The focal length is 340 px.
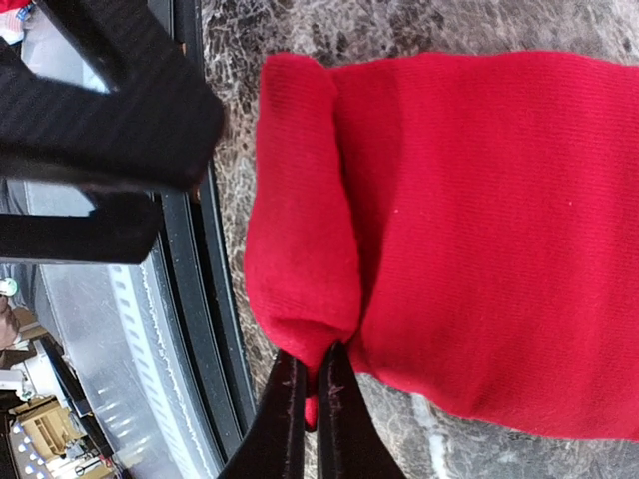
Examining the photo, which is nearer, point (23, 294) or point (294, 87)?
point (294, 87)

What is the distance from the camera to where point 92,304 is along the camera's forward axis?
0.248 metres

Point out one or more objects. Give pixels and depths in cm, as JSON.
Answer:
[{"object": "sock", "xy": [479, 230], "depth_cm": 5.9}]

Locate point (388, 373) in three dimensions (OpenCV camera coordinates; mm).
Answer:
(19, 33, 78)

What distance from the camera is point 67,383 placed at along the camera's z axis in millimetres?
529

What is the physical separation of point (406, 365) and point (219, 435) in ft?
0.479

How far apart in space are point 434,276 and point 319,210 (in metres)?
0.028

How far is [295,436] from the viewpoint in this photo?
0.168 ft

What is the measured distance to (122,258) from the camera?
6.6 centimetres

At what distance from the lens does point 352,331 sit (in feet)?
0.263

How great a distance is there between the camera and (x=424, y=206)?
0.215 ft

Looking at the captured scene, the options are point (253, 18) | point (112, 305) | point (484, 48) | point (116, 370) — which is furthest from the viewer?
point (116, 370)

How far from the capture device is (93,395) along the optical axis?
41.0cm

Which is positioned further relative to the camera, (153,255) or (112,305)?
(112,305)

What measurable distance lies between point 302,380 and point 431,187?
4.6 centimetres

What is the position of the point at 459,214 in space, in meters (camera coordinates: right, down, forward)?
(0.029, -0.005, 0.061)

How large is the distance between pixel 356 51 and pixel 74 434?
16.870 ft

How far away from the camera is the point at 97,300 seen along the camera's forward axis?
0.233 metres
